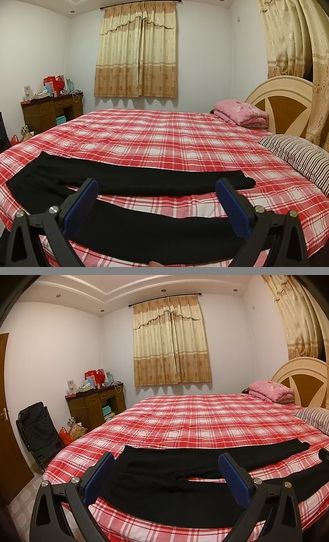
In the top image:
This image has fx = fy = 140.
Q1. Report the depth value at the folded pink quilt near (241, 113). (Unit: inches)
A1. 42.3 in

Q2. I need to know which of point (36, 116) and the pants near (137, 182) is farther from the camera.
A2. Point (36, 116)

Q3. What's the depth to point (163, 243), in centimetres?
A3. 20.6 cm

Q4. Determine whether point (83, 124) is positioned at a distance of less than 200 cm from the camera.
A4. Yes

